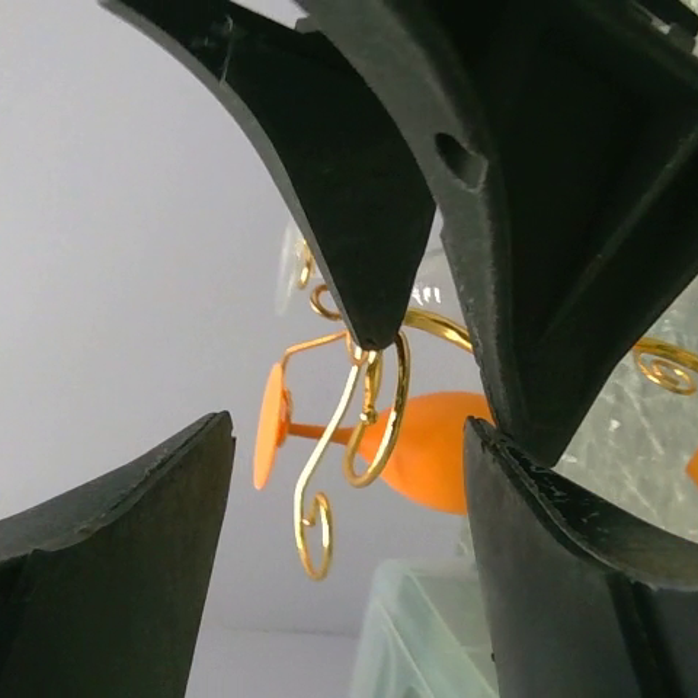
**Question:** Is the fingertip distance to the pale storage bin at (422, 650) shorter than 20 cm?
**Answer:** nope

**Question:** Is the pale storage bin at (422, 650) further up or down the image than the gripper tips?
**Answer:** down

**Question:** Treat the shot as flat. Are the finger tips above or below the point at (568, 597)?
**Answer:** above

